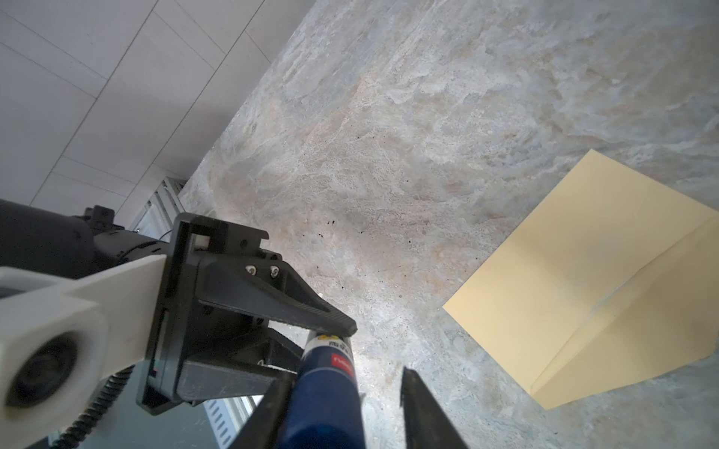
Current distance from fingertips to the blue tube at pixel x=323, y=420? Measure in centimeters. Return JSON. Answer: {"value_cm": 2.8}
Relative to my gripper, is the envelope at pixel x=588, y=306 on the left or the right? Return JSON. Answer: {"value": "right"}
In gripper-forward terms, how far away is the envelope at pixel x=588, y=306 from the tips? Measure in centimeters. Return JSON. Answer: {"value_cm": 12.7}
